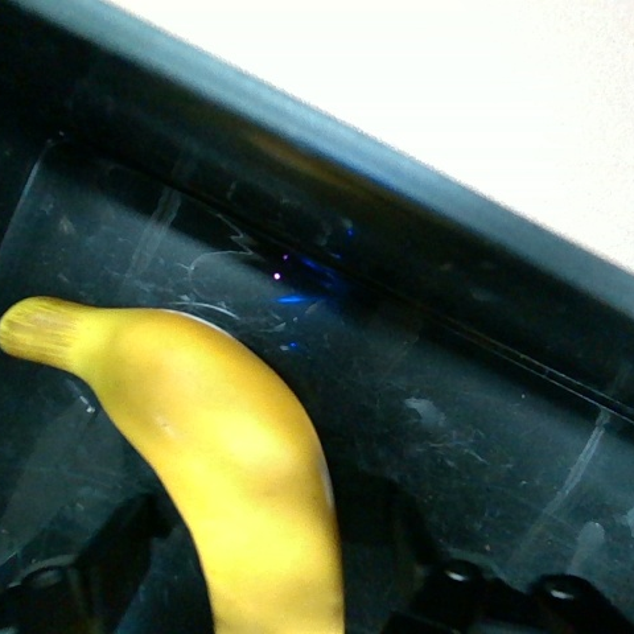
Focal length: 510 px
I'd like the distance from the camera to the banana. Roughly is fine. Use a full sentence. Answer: The estimated depth of the banana from the camera is 11 cm.
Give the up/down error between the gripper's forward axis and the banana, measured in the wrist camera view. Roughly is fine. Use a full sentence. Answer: For the arm to point straight at the banana, its up/down shift in the gripper's own frame is 4 cm up.
